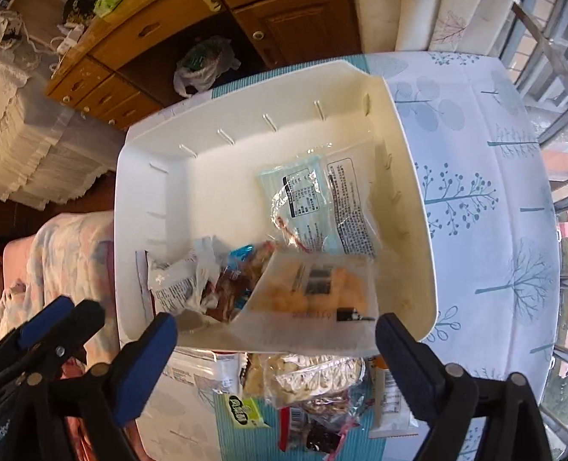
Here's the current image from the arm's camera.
<question>does the camera sit more than 20 inches from the point at [351, 181]
(yes/no)</question>
<answer>No</answer>
<question>Could you work out the distance between the point at [164, 36] and the point at [442, 80]?</question>
<answer>Taking depth into account, the point at [164, 36] and the point at [442, 80] are 31.3 inches apart.</answer>
<question>How far off is the point at [438, 162] from whoever took this picture?</question>
<answer>In this image, the depth of the point at [438, 162] is roughly 9.7 inches.</answer>
<question>Tell me whether the point at [378, 392] is closer to the camera than the point at [442, 80]. (yes/no)</question>
<answer>Yes</answer>
<question>Is the point at [164, 36] less than 50 inches from the camera? (yes/no)</question>
<answer>Yes</answer>
<question>how far away is the point at [215, 444] from the camera in this shot</question>
<answer>Looking through the camera, the point at [215, 444] is about 11.2 inches away.</answer>
<question>distance from camera to the point at [365, 42]?</question>
<answer>The point at [365, 42] appears at a camera distance of 12.2 inches.</answer>
